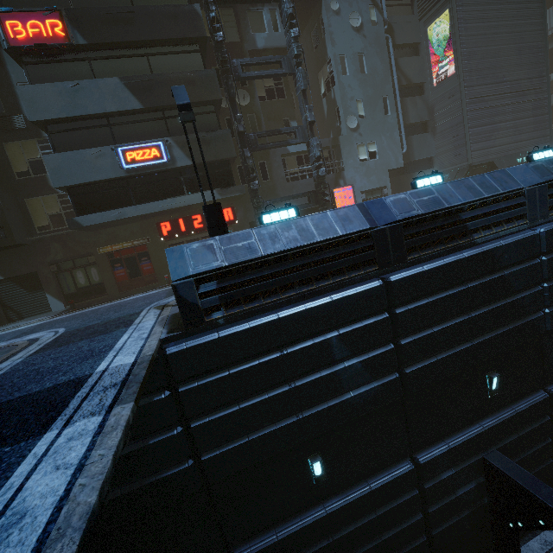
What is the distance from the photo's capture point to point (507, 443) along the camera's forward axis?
969cm

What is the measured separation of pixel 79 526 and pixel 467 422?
1114 cm

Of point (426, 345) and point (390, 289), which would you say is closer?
point (390, 289)

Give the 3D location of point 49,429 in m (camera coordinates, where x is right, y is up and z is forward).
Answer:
(-3.06, -2.06, 3.73)

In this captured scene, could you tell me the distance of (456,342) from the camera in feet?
27.9

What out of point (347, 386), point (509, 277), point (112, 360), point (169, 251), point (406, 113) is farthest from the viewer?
point (406, 113)

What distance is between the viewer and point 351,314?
24.1ft

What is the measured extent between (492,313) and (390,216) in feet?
15.1

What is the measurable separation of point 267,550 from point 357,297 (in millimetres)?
7236

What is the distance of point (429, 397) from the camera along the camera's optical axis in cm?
873

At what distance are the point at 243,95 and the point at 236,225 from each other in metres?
8.32

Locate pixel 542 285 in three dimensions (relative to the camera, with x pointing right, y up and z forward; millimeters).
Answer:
(9099, -311, 9469)

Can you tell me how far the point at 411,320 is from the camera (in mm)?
7938

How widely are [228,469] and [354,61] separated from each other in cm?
2481

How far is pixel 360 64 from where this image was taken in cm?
2002

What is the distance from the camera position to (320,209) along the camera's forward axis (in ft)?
61.7

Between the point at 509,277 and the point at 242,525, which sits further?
the point at 509,277

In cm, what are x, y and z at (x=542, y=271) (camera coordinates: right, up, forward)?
(898, 16, 934)

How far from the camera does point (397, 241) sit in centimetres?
802

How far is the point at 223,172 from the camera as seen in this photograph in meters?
15.6

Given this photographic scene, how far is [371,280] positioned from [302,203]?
13199 mm

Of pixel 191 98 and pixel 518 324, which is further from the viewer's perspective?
pixel 191 98

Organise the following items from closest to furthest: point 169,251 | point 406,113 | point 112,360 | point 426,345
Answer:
1. point 112,360
2. point 169,251
3. point 426,345
4. point 406,113
